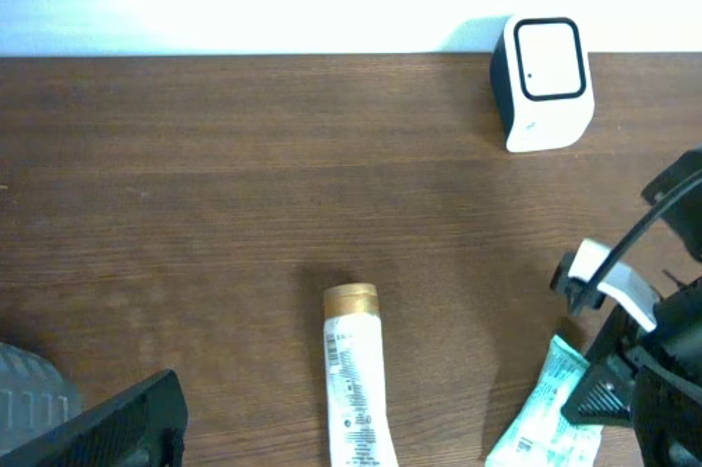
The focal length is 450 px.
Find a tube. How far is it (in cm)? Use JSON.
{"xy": [362, 449], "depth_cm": 34.8}
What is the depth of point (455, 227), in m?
0.468
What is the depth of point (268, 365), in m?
0.399
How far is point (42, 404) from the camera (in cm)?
30.1
